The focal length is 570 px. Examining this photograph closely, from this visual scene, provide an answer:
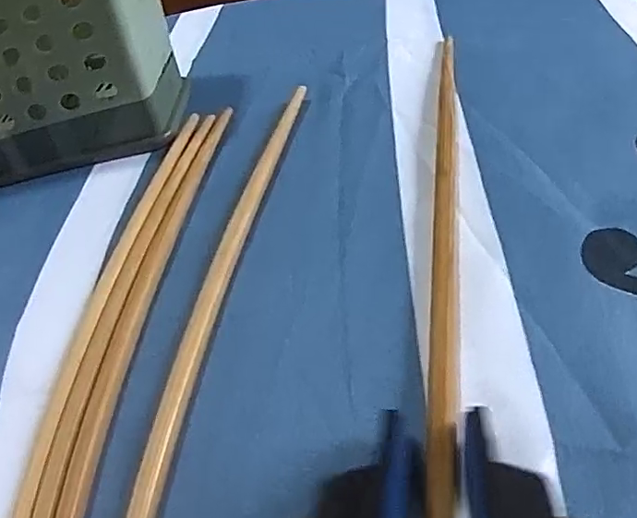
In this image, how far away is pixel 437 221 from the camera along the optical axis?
0.566ft

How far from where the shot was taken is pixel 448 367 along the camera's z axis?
0.136m

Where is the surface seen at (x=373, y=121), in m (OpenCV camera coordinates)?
(0.020, -0.054, 0.219)

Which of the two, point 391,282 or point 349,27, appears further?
point 349,27

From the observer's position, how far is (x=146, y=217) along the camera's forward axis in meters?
0.193

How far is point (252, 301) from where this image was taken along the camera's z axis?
0.165m

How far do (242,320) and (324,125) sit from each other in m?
0.096

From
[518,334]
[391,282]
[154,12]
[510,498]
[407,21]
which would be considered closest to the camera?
[510,498]

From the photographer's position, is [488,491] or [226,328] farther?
[226,328]

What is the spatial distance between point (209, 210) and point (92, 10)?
0.090 m

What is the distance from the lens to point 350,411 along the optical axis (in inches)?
5.31

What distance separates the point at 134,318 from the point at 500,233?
11.4cm

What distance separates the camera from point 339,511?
0.090 meters

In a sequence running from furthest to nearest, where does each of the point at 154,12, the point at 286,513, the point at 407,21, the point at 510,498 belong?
the point at 407,21, the point at 154,12, the point at 286,513, the point at 510,498

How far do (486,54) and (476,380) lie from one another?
0.578 ft

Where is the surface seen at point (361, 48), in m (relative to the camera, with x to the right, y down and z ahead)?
(0.018, -0.103, 0.265)

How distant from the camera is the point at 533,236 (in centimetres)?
16.3

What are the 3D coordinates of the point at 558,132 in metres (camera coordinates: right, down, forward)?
(0.089, -0.050, 0.199)

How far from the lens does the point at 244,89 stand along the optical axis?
25.3cm

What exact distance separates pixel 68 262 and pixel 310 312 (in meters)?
0.097

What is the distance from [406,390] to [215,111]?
16.1 cm

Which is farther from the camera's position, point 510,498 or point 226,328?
point 226,328

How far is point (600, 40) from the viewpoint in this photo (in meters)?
0.252
